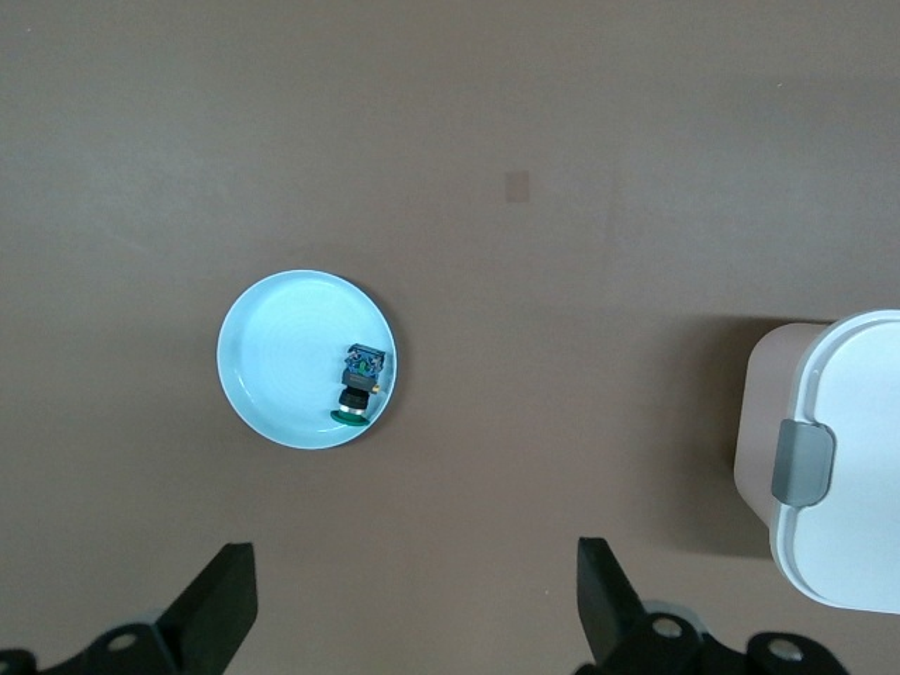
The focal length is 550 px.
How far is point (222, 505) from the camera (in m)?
0.597
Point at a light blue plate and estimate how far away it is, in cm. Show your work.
Location: (291, 326)
Opposite edges: (245, 421), (367, 298)
Apparent size = sqrt((367 - 245)^2 + (421 - 298)^2) = 173 px
True size ≈ 18.1 cm
Distance from the camera = focal length * true size / apparent size = 550 * 18.1 / 173 = 57.5 cm
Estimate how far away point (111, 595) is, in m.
0.618
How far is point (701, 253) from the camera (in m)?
0.534
